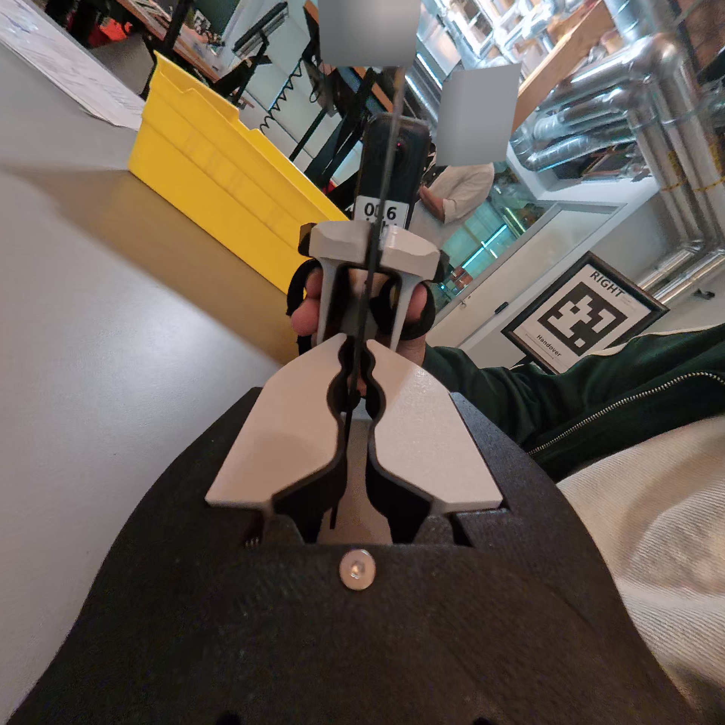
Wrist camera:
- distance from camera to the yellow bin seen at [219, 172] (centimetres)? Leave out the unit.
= 29.4
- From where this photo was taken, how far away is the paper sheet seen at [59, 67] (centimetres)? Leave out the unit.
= 35.2
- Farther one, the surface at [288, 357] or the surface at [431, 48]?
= surface at [431, 48]
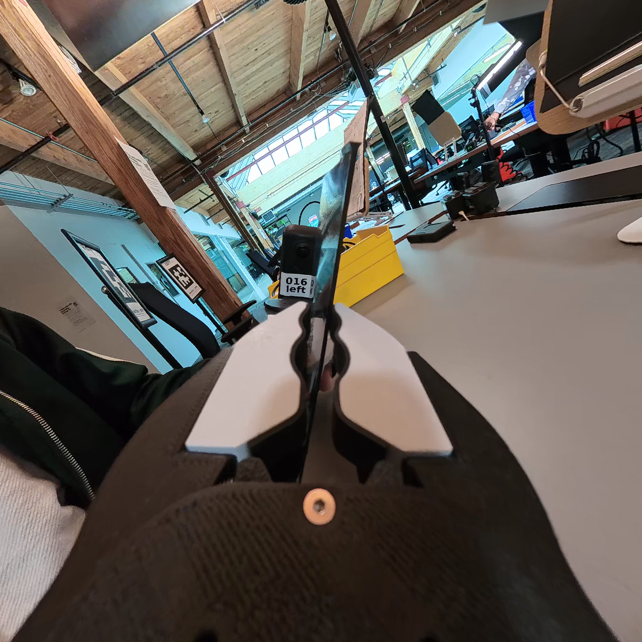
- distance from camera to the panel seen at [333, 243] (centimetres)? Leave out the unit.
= 11.2
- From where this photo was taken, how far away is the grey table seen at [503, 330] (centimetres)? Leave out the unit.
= 25.6
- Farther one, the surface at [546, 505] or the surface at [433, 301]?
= surface at [433, 301]
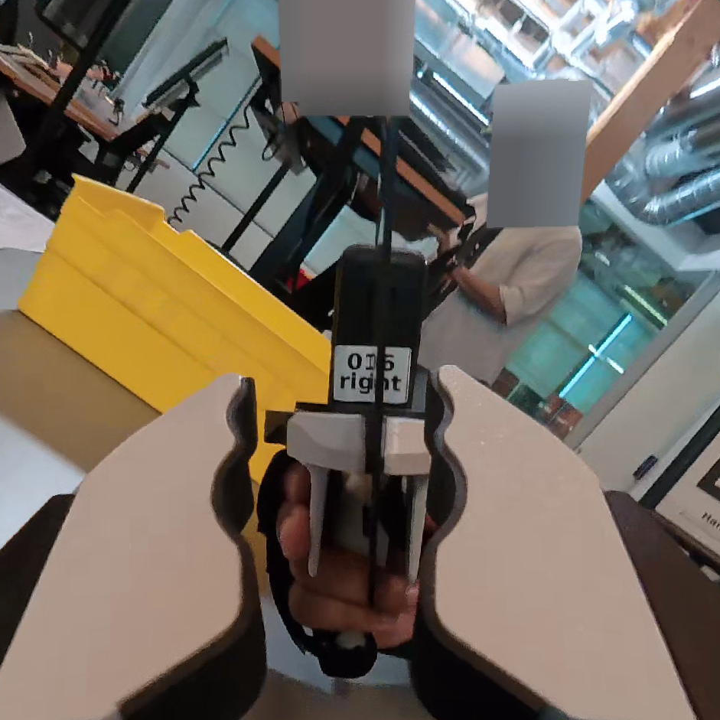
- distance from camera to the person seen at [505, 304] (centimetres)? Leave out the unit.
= 214.8
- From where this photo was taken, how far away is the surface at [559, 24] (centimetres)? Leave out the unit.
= 419.5
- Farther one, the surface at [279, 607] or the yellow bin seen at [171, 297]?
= yellow bin seen at [171, 297]
